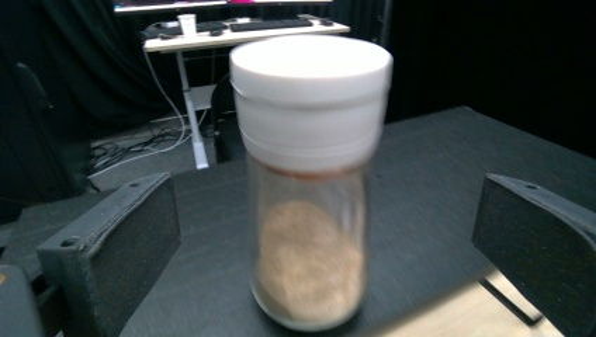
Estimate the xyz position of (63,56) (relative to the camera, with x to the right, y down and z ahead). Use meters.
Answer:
(-1.364, -0.655, 1.764)

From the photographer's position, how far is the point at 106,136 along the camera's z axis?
7.028ft

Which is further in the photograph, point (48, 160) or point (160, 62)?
point (160, 62)

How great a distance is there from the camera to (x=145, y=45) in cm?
157.5

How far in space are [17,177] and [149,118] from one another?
96.1cm

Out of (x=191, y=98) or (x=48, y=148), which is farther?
(x=191, y=98)

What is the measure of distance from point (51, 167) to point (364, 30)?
2.27 m

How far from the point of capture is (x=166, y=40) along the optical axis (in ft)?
5.45

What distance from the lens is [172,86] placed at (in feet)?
6.92

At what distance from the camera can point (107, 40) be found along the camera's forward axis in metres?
1.83

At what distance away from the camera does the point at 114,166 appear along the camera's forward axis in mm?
1939

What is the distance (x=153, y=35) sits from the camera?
1703 millimetres

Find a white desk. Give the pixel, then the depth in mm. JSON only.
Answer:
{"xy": [239, 37], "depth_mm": 1732}

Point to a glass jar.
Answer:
(309, 190)

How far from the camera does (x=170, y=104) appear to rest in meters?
2.16

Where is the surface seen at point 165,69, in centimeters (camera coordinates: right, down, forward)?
(-89.0, -66.8, 203.7)

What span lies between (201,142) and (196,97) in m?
0.31

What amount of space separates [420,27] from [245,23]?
1.22 m
